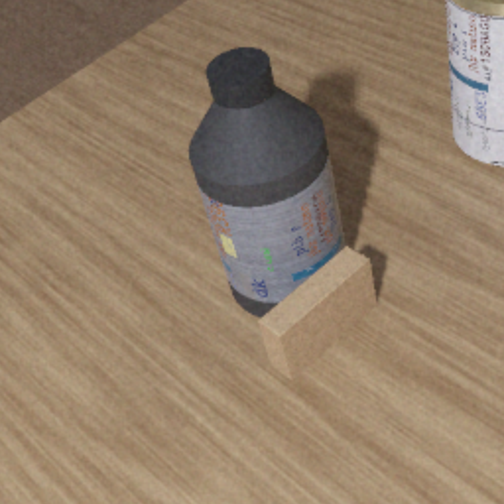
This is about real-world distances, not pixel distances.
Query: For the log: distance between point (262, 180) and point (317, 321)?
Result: 80 millimetres
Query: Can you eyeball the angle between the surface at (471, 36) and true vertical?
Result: 0°
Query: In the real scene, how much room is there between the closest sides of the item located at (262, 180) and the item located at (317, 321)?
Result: 5 millimetres
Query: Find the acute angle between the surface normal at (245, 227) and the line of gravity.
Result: 90°
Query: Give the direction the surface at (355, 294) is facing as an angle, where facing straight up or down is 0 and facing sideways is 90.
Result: 90°
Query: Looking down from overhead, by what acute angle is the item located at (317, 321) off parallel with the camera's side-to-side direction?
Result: 43°
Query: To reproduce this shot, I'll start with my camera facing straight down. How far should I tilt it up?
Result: 46°
